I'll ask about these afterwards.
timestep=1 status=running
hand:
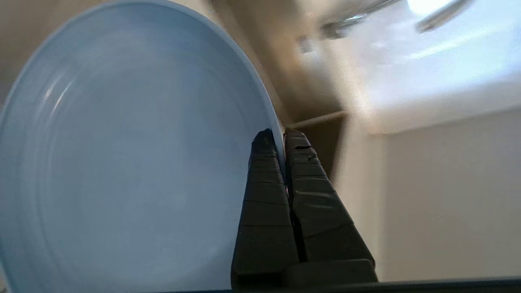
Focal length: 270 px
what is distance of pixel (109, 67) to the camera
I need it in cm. The camera is 19.6 centimeters from pixel (109, 67).
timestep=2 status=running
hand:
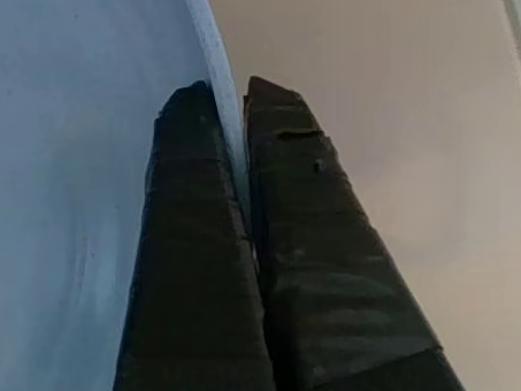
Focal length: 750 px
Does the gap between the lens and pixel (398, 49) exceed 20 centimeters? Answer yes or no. Yes.
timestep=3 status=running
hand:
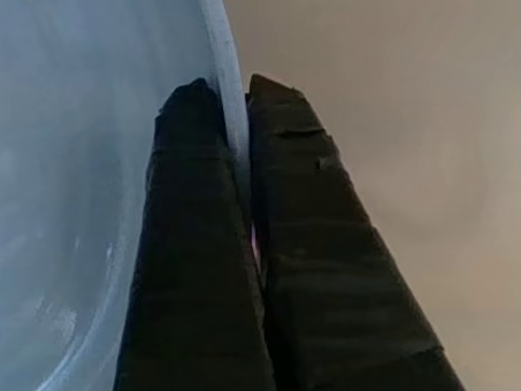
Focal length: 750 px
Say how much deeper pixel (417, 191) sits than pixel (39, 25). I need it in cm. About 15.0 centimeters further away.
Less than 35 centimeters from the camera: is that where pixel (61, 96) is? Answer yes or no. Yes.
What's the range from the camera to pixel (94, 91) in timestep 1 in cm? Pixel (94, 91) in timestep 1 sits about 19.7 centimeters away.
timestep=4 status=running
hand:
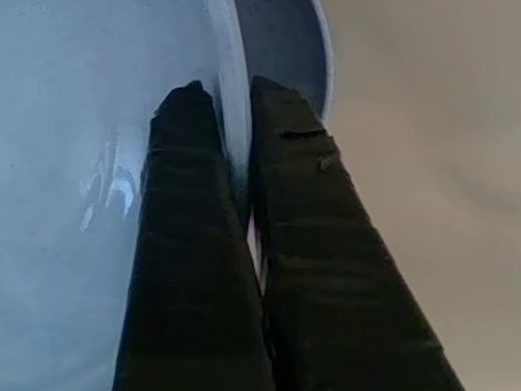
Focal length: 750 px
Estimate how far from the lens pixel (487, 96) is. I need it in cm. It's 31.6 centimeters away.
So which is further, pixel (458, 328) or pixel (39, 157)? Pixel (458, 328), by depth.
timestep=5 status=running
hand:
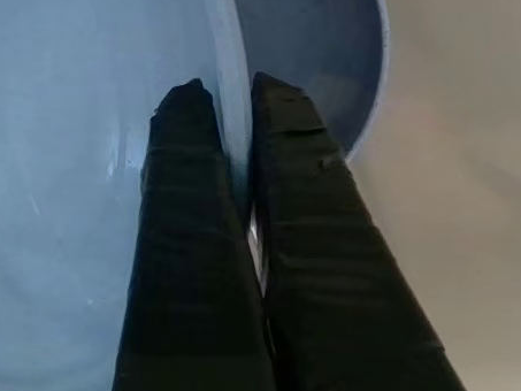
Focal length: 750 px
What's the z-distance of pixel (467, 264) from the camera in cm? Looks like 35.8 centimeters.
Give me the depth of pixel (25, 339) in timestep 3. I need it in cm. About 20.0 centimeters.
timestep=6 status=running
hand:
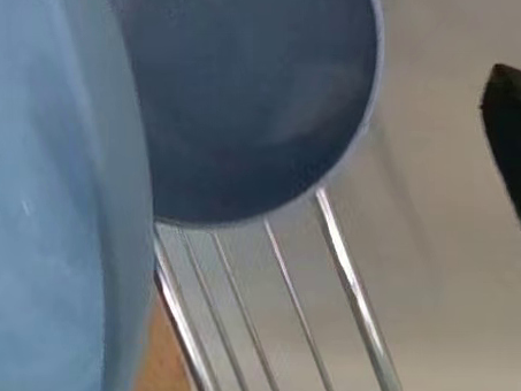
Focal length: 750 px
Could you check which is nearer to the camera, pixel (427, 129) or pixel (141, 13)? Pixel (141, 13) is closest.
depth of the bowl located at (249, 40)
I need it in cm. Around 25.3 centimeters.
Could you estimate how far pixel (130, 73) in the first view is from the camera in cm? Approximately 19.2 centimeters.
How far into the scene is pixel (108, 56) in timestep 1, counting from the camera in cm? Around 19.3 centimeters.
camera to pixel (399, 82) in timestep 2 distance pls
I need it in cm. Depth: 30.0 centimeters.
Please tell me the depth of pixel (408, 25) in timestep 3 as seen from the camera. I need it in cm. 30.8 centimeters.
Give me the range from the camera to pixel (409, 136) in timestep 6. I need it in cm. Its depth is about 36.8 centimeters.
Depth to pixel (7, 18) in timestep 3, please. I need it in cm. Approximately 18.3 centimeters.
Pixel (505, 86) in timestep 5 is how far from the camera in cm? I'd say 31.8 centimeters.
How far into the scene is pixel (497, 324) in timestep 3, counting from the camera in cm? Its depth is about 32.8 centimeters.
